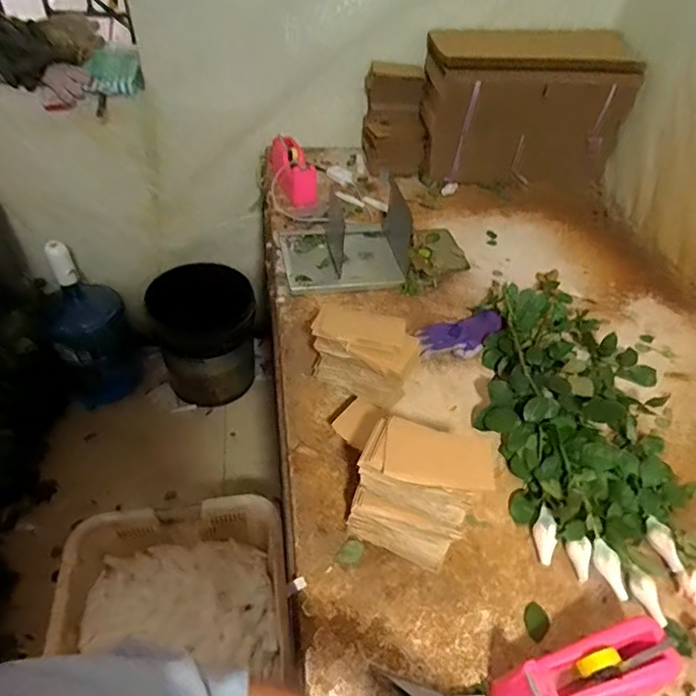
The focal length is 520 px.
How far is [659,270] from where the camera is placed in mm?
1317

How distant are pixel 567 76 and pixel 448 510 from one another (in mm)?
1261

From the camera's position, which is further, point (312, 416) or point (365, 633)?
point (312, 416)

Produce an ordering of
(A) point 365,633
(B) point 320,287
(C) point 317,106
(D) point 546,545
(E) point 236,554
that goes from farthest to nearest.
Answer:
(C) point 317,106, (E) point 236,554, (B) point 320,287, (D) point 546,545, (A) point 365,633

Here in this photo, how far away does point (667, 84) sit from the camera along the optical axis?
135.3 cm

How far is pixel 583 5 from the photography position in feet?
4.696

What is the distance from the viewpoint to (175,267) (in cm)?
173.8

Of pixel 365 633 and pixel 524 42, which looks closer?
pixel 365 633

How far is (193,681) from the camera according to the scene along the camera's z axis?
0.335 m

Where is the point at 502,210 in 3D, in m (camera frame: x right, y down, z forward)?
(0.424, -0.378, 1.438)

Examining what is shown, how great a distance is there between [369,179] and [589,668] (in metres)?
1.285

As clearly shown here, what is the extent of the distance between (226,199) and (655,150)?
1.239 m

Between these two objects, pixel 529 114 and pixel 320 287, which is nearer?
pixel 320 287

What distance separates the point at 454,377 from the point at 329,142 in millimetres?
958

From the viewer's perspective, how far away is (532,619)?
699 millimetres

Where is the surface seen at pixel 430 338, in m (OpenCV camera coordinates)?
(0.164, -0.019, 1.039)

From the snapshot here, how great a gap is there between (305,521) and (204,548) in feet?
2.247

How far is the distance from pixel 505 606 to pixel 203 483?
1.248m

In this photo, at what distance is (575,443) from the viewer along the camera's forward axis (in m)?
0.841

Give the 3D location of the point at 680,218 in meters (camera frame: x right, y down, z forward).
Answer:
(0.836, -0.324, 1.301)

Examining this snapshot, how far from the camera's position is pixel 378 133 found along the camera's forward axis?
153.4 cm

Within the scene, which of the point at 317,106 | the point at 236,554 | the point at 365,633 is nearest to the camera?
the point at 365,633

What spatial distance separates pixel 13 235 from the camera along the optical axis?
1646 millimetres
